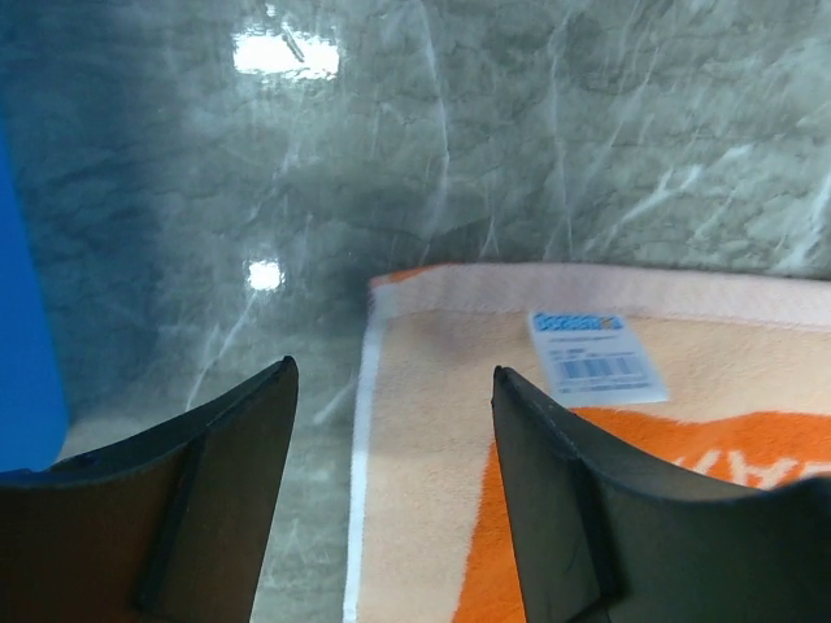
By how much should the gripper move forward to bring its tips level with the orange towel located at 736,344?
Something like 1.0 in.
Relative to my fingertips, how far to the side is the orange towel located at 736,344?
I'd say 4.7 in right.
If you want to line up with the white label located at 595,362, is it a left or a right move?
I'd say right.
